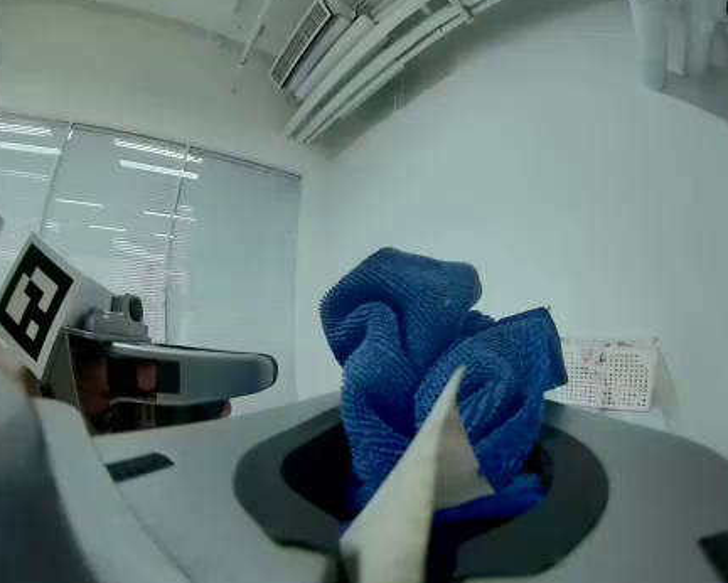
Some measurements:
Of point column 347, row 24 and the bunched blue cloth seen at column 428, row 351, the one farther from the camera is point column 347, row 24.
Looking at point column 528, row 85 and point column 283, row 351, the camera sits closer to point column 528, row 85.
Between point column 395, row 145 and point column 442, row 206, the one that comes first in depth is point column 442, row 206.
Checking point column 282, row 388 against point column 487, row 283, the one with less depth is point column 487, row 283.
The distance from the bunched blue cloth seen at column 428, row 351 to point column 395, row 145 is 1.95 m.
